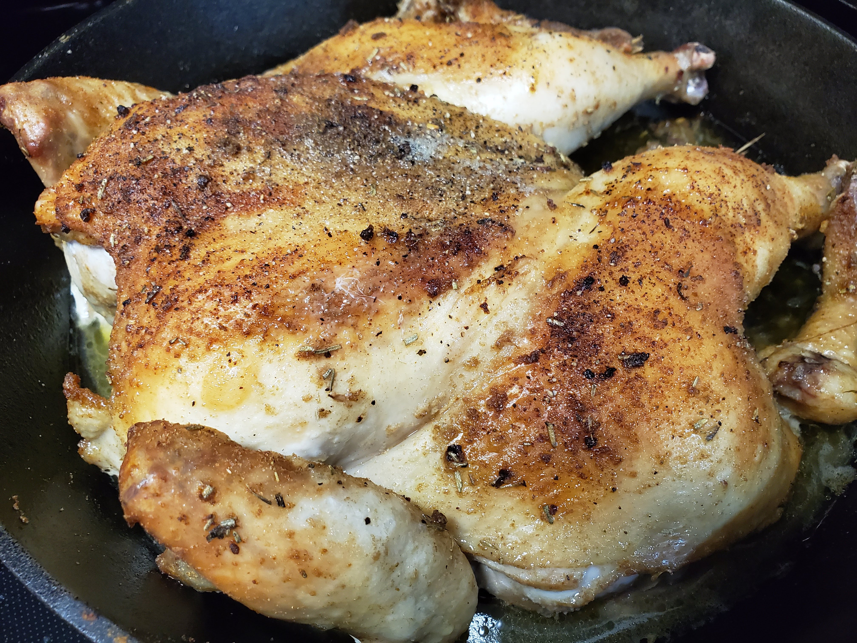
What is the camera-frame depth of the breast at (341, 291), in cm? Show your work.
Edges: (47, 190), (571, 187)
True size across the view ≈ 16.6 cm
Apparent size = √((571 − 47)² + (190 − 187)²) = 524 px
Focal length ≈ 640 px
Depth = focal length × true size ÷ apparent size = 640 × 16.6 ÷ 524 = 20.3 cm
